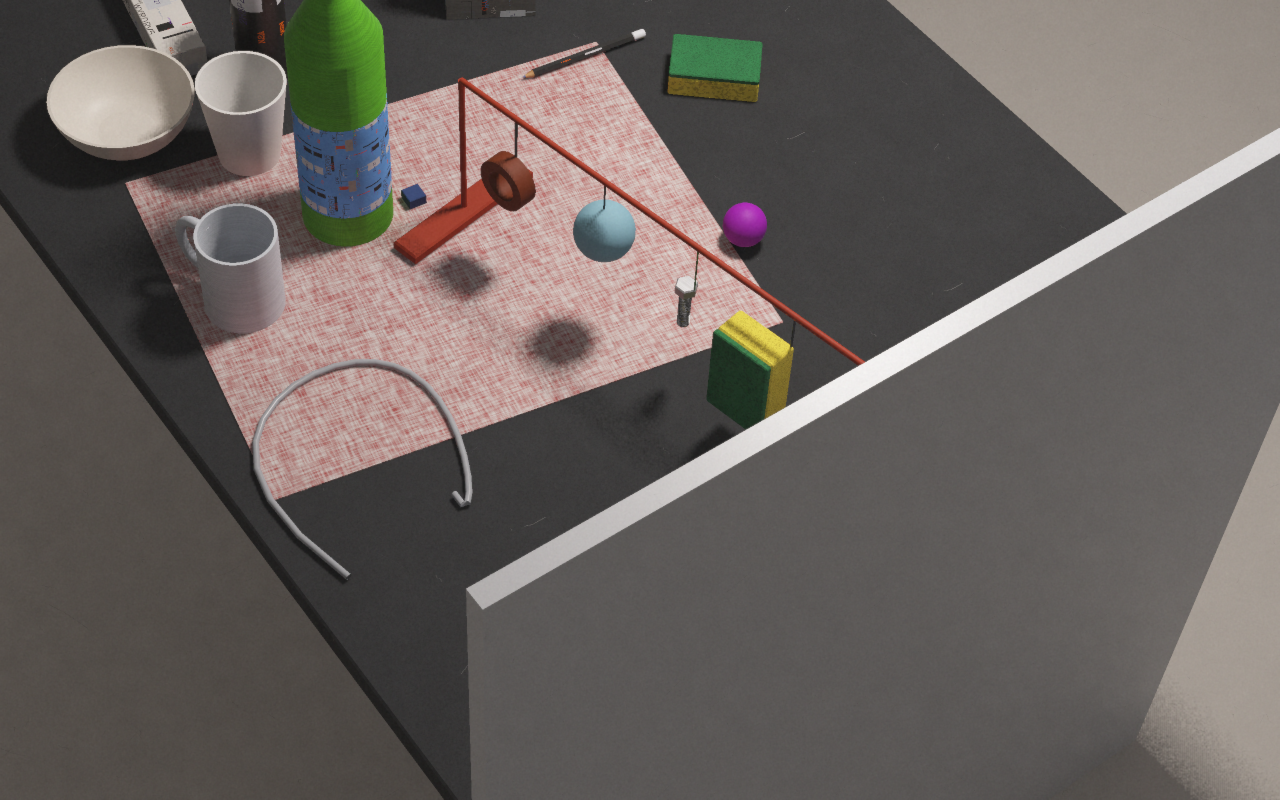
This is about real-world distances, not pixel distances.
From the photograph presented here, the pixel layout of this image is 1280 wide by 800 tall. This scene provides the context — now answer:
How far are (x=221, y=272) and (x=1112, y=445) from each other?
0.809 meters

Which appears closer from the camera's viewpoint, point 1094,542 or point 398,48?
point 1094,542

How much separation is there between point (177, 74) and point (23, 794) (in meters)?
0.888

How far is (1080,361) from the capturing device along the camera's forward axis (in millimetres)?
1864

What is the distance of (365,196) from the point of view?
2.161 m

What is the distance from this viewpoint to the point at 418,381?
210.4cm

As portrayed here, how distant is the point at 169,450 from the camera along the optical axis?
295.0cm

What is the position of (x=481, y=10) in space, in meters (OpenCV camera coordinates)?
(-0.165, -0.407, 2.405)

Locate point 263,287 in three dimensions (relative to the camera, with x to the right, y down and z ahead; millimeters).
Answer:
(-343, -102, 2099)

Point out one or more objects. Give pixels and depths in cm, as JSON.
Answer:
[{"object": "pencil", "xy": [586, 53], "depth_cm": 237.5}, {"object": "sponge", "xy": [748, 371], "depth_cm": 197.8}]

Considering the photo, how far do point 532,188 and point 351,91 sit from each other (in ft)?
0.618

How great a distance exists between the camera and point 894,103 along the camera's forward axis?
93.03 inches

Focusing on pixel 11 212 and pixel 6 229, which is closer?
pixel 11 212

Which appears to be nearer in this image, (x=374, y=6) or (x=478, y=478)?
(x=478, y=478)

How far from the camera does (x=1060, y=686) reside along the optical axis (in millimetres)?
2424

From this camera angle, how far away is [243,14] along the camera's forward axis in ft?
7.381

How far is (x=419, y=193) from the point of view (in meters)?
2.238

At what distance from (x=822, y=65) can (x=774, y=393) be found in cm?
52.8
